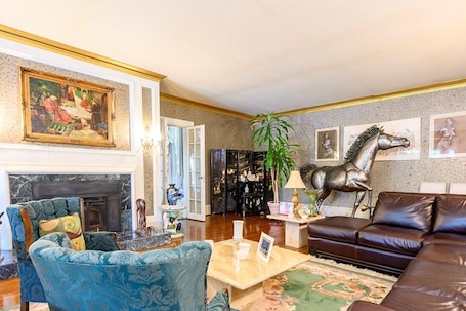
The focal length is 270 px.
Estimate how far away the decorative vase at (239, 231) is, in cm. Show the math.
Edge pixels: (238, 219), (238, 241)
Physical size ≈ 19.0 cm
Size in pixels = 241 − 219 = 22 px
Depth = focal length × physical size / size in pixels = 270 × 19.0 / 22 = 233.2 cm
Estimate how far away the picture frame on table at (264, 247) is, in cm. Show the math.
Edge pixels: (268, 234), (261, 260)
Physical size ≈ 22.2 cm
Size in pixels = √((268 − 261)² + (260 − 234)²) = 27 px
Depth = focal length × physical size / size in pixels = 270 × 22.2 / 27 = 222.0 cm
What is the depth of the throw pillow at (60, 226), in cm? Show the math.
Edge pixels: (39, 231), (82, 232)
Physical size ≈ 32.9 cm
Size in pixels = √((82 − 39)² + (232 − 231)²) = 43 px
Depth = focal length × physical size / size in pixels = 270 × 32.9 / 43 = 206.6 cm
